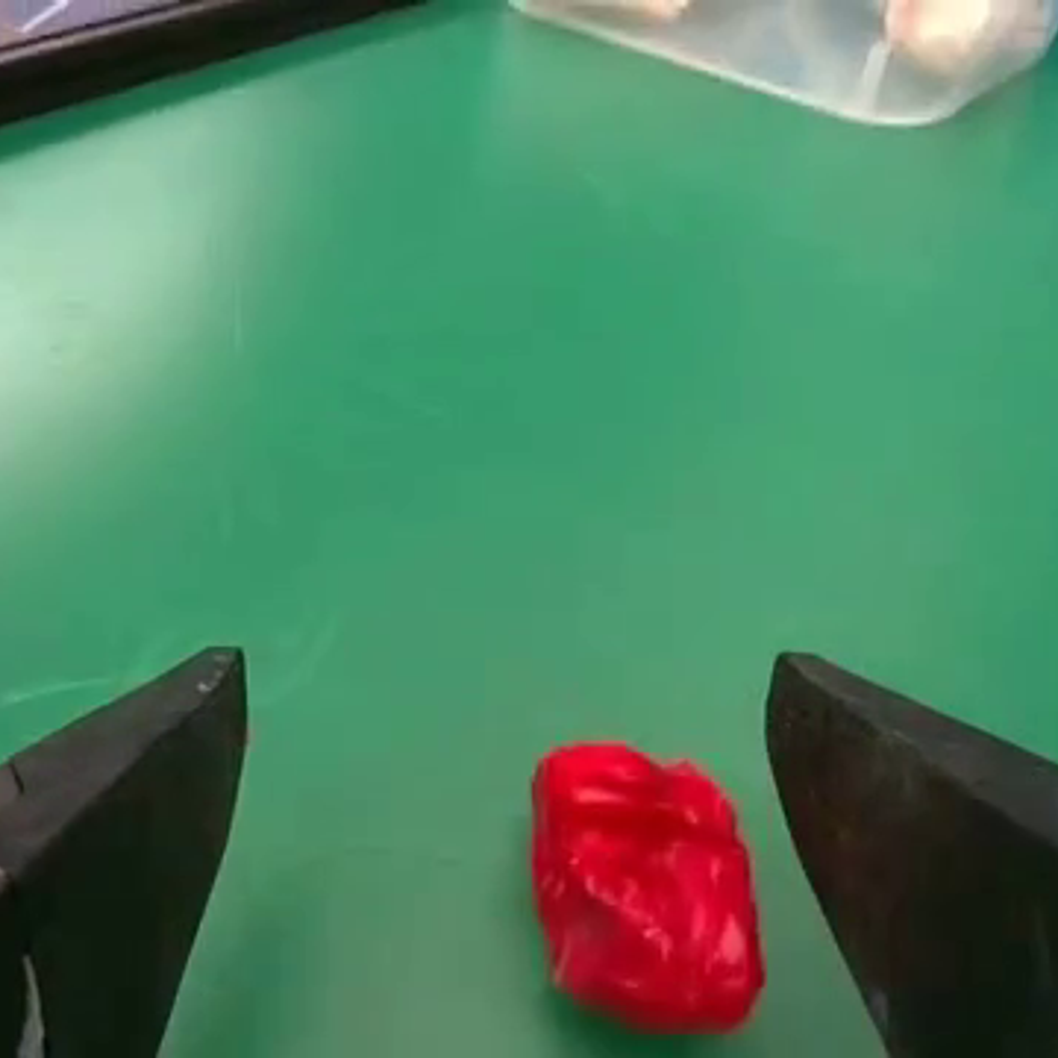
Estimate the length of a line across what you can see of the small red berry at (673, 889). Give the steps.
Actual span ~ 2.5 cm
Edge pixels: (533, 889), (753, 889)
Apparent span = 753 - 533 = 220 px
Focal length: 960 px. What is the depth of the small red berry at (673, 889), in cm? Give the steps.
Depth = focal length * actual span / apparent span = 960 * 2.5 / 220 = 10.9 cm
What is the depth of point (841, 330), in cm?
22.5
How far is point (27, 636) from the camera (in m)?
0.156
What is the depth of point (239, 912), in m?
0.124
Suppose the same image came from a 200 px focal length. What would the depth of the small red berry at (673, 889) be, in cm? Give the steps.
Depth = focal length * actual span / apparent span = 200 * 2.5 / 220 = 2.3 cm
